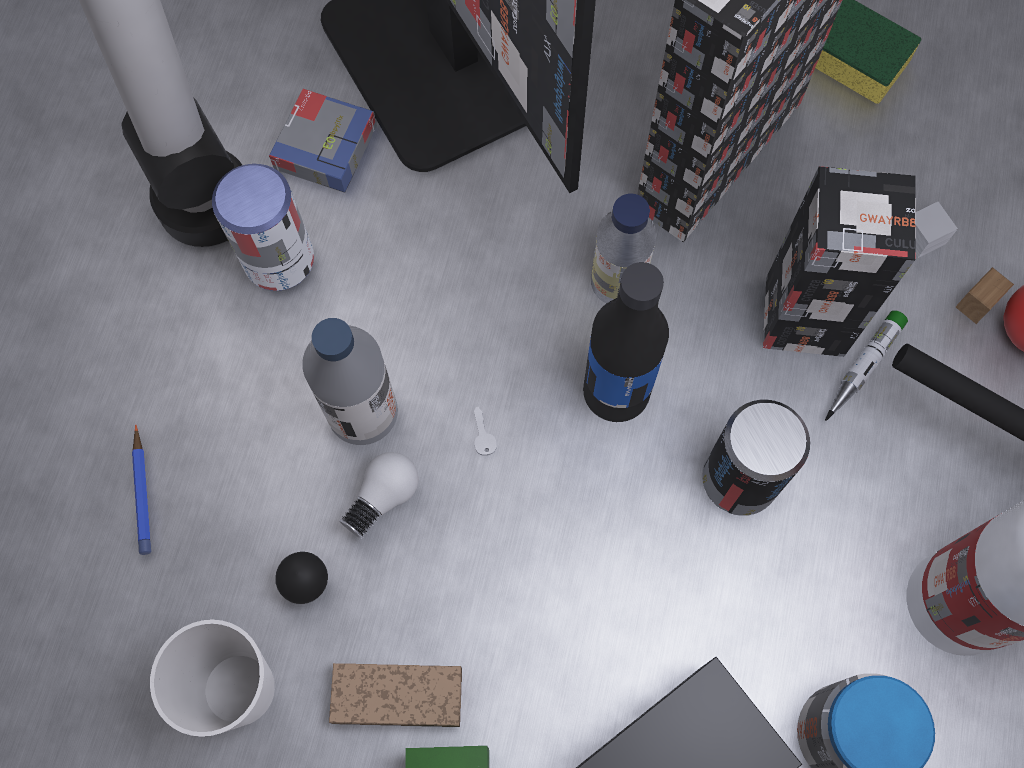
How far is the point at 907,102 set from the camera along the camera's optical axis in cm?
112.8

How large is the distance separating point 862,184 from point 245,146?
22.91 inches

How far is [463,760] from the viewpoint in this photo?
0.867 meters

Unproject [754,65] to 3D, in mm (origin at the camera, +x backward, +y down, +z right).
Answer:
(-865, -238, 181)

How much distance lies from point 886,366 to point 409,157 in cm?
48.1

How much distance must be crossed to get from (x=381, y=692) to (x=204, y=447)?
26.9cm

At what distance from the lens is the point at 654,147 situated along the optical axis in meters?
0.978

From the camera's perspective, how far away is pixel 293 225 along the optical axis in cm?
98.5

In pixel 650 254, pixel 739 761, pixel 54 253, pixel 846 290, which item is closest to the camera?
pixel 739 761

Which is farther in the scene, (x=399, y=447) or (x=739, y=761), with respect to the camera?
(x=399, y=447)

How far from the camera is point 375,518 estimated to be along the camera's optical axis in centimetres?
97.3

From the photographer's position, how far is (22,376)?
3.407ft

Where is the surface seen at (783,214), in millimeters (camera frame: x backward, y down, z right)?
(-1087, -159, 255)

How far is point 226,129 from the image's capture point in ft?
3.684

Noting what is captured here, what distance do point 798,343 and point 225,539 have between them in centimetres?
52.7

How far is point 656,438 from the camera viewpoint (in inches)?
39.94

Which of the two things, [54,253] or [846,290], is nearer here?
[846,290]
